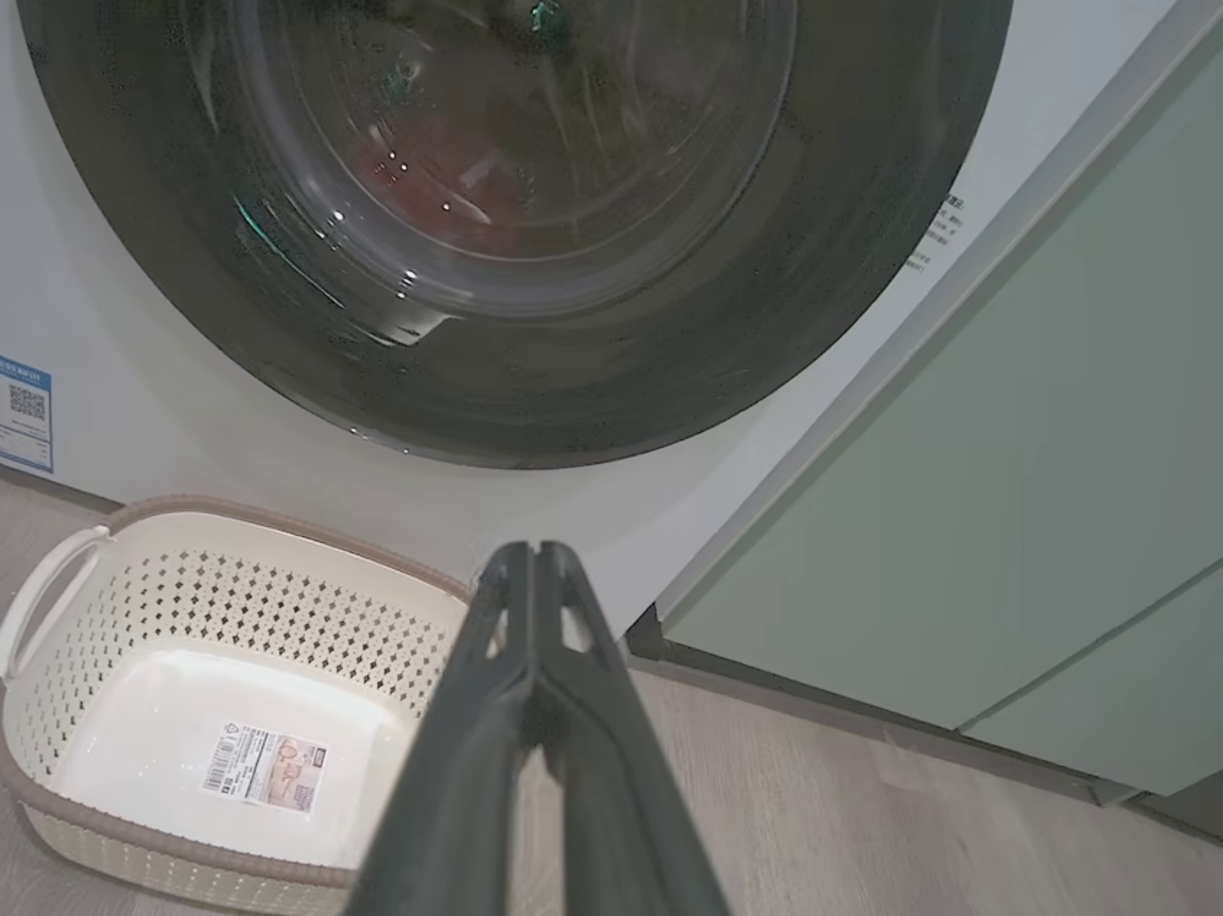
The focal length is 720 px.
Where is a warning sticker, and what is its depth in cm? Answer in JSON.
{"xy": [265, 763], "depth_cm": 54.5}
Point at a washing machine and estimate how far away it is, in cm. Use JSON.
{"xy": [445, 265], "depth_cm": 47.5}
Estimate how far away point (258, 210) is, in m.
0.423
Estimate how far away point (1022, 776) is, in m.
0.987
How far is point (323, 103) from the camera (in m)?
0.418
